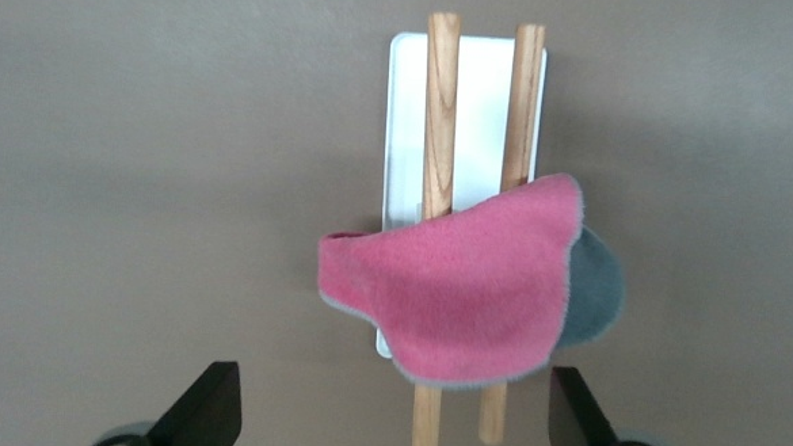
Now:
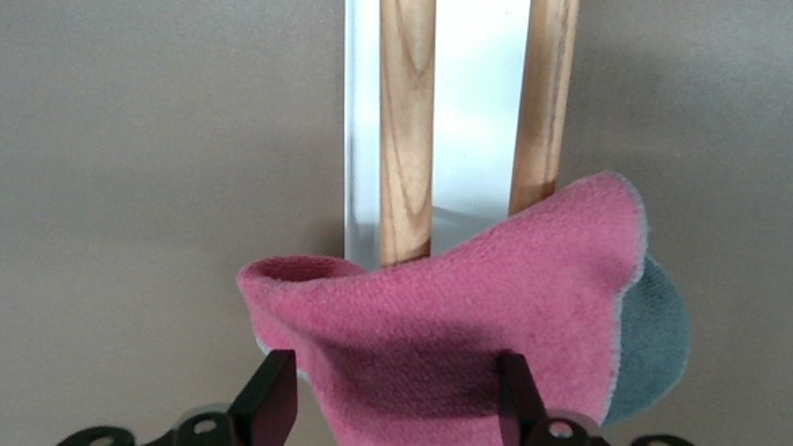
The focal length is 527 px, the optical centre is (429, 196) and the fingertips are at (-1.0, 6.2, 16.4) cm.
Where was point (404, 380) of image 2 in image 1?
[434, 289]
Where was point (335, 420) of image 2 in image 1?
[389, 323]
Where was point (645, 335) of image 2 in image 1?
[589, 281]
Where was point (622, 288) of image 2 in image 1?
[569, 243]
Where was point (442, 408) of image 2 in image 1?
[457, 308]
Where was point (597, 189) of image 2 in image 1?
[552, 181]
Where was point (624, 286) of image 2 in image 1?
[570, 242]
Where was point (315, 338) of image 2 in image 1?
[380, 267]
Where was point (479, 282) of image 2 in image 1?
[480, 228]
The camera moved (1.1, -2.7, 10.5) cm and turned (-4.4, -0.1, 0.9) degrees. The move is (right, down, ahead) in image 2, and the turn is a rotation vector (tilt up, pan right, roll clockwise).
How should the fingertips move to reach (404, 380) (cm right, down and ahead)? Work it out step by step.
In image 1: (434, 289)
Lens distortion: small
Without the rotation = (434, 289) rotated by (4.4, 0.1, -0.9) degrees = (436, 248)
Disparity in y = 248 - 380 = -132 px
Pixels from centre = 248 - 196 = 52 px
Depth = (focal length × move down - pixels from centre × move ahead) / disparity = (527 × (-2.7) - 52 × 10.5) / (-132) = (-1422.9 - 546) / (-132) = -1968.9 / (-132) = 14.9 cm
Right of the camera = (x - centre x) × depth / focal length = (404 - 429) × 14.9 / 527 = -0.7 cm
Down from the camera = (y - centre y) × depth / focal length = (380 - 196) × 14.9 / 527 = 5.2 cm
From the fingertips = (right, down, depth) - fingertips = (-0.7, 5.2, 14.9) - (-1.0, 6.2, 16.4) = (0.3, -1.0, -1.5) cm
Is that point where the fingertips would close? maybe
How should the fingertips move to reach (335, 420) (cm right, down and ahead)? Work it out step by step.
In image 1: (389, 323)
Lens distortion: small
Without the rotation = (389, 323) rotated by (4.4, 0.1, -0.9) degrees = (392, 281)
Disparity in y = 281 - 420 = -139 px
Pixels from centre = 281 - 196 = 85 px
Depth = (focal length × move down - pixels from centre × move ahead) / disparity = (527 × (-2.7) - 85 × 10.5) / (-139) = (-1422.9 - 892.5) / (-139) = -2315.4 / (-139) = 16.7 cm
Right of the camera = (x - centre x) × depth / focal length = (335 - 429) × 16.7 / 527 = -3.0 cm
Down from the camera = (y - centre y) × depth / focal length = (420 - 196) × 16.7 / 527 = 7.1 cm
From the fingertips = (right, down, depth) - fingertips = (-3.0, 7.1, 16.7) - (-1.0, 6.2, 16.4) = (-2.0, 0.9, 0.3) cm
Is that point where the fingertips would close? yes
